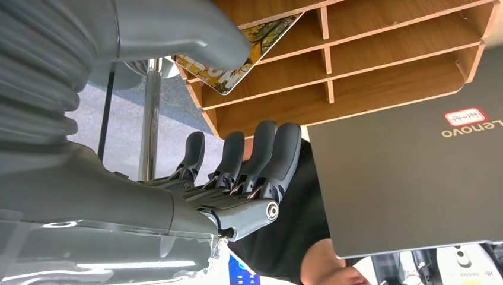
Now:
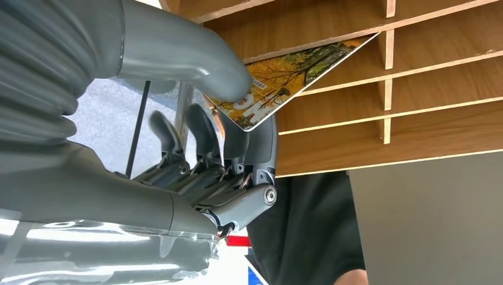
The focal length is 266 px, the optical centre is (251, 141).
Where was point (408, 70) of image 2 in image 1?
[339, 40]
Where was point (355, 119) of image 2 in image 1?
[304, 82]
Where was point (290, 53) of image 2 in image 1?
[248, 27]
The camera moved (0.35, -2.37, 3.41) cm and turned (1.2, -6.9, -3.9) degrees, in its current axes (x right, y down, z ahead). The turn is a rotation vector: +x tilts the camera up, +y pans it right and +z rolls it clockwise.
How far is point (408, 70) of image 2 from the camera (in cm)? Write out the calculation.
Match in image 1: (339, 40)
Lens distortion: small
With the camera's turn undone = (339, 40) rotated by (-1.2, 6.9, 3.9) degrees = (382, 49)
Parallax in x = 382 − 408 = -26 px
Pixels from centre = 382 − 251 = 131 px
Depth = (focal length × move right − pixels from centre × move ahead) ÷ parallax = (266 × 0.35 − 131 × 3.41) ÷ (-26) = (93.1 − 446.71) ÷ (-26) = -353.61 ÷ (-26) = 13.6 cm
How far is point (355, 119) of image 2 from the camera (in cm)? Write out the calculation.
Match in image 1: (304, 82)
Lens distortion: small
With the camera's turn undone = (304, 82) rotated by (-1.2, 6.9, 3.9) degrees = (342, 91)
Parallax in y = 91 − 119 = -28 px
Pixels from centre = 91 − 141 = -50 px
Depth = (focal length × move down − pixels from centre × move ahead) ÷ parallax = (266 × (-2.37) − (-50) × 3.41) ÷ (-28) = (-630.42 − (-170.5)) ÷ (-28) = -459.92 ÷ (-28) = 16.4 cm
